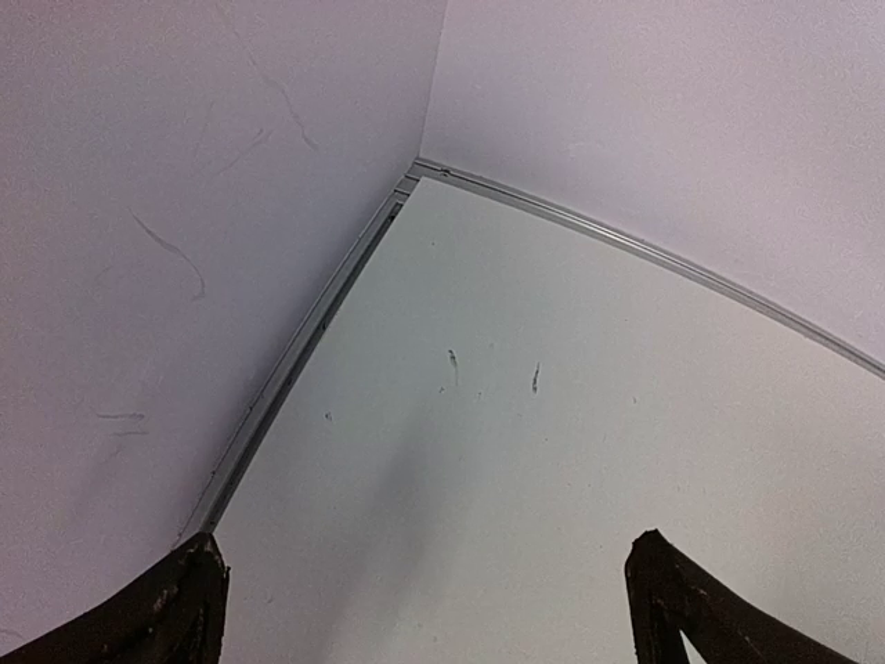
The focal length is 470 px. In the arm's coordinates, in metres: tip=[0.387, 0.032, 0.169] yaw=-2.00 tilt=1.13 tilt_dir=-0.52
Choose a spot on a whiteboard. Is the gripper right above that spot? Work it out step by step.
Whiteboard: at (520, 397)
Where the gripper would land: (373, 611)
Error right in the image ≈ 0.096 m
Error up in the image ≈ 0.145 m
Image right, in the arm's axes = (cos(yaw), sin(yaw)) = (cos(-2.00), sin(-2.00)) = (-0.416, -0.909)
Image up, in the arm's axes = (-sin(yaw), cos(yaw)) = (0.909, -0.416)
Move = error right × image right + error up × image up = 0.096 × (-0.416, -0.909) + 0.145 × (0.909, -0.416) = (0.092, -0.148) m
New position = tip + move = (0.387, 0.032) + (0.092, -0.148) = (0.479, -0.116) m
Length of the move = √(0.092² + (-0.148)²) = 0.174 m
Lined up (within 0.02 m)? 0.174 ≥ 0.02, so no
